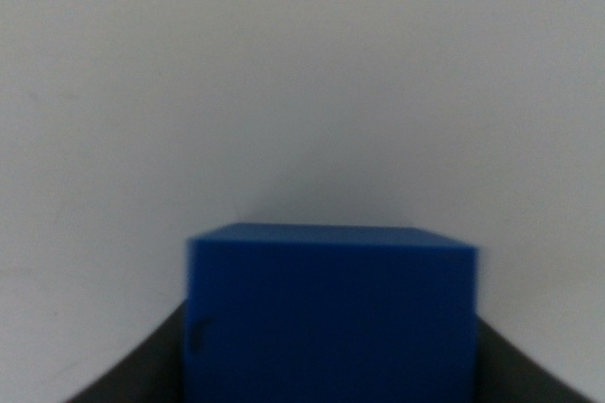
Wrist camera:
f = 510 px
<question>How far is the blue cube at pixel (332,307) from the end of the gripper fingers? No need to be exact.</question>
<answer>3 cm</answer>
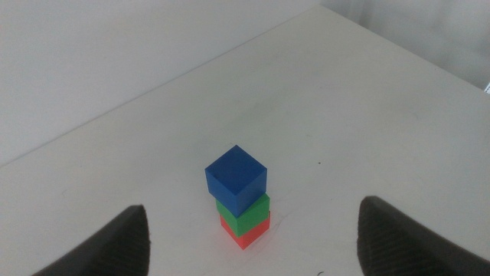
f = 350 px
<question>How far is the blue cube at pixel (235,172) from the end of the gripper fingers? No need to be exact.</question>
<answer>26 cm</answer>
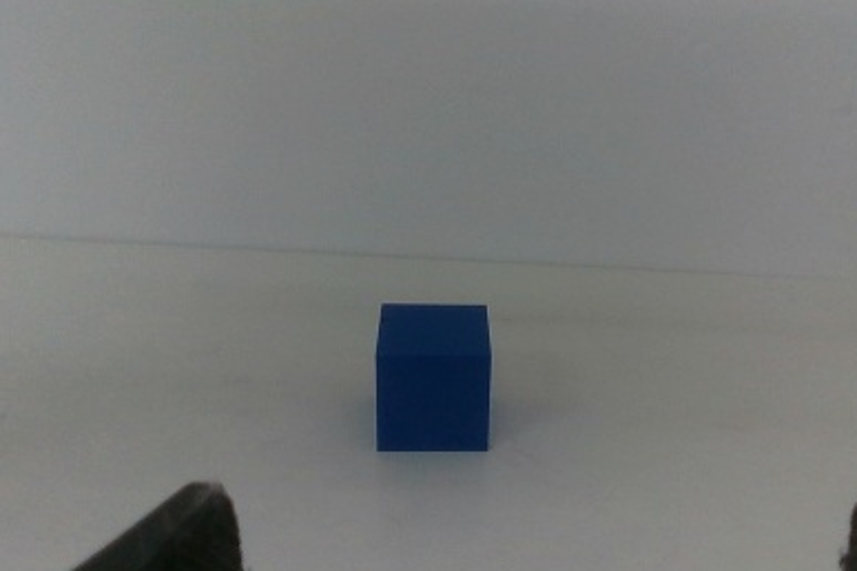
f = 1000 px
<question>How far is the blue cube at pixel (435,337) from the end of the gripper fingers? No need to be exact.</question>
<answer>33 cm</answer>
